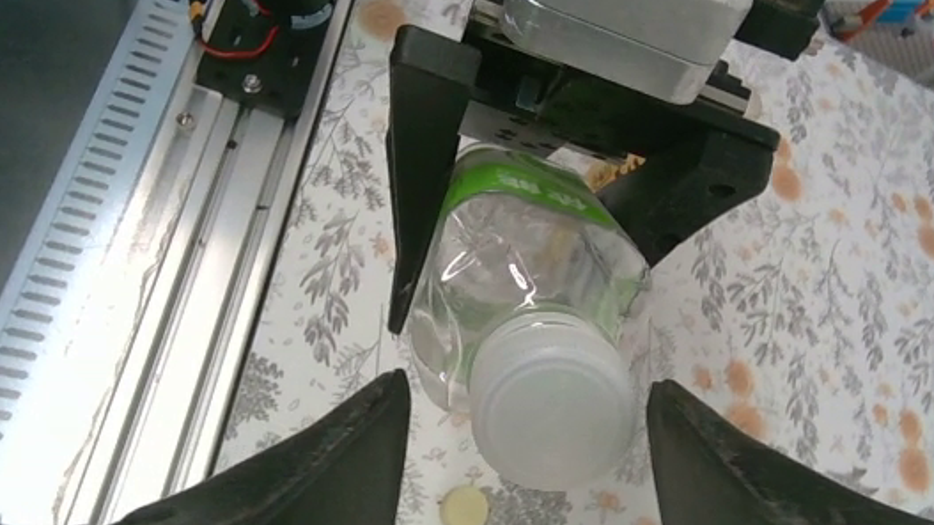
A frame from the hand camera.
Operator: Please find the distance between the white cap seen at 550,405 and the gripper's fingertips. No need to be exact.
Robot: 16mm
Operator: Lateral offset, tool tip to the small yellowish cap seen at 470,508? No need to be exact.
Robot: left by 41mm
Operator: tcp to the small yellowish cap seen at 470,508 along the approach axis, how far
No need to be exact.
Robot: 108mm
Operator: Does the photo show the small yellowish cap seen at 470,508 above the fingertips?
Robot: no
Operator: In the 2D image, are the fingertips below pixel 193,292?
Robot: yes
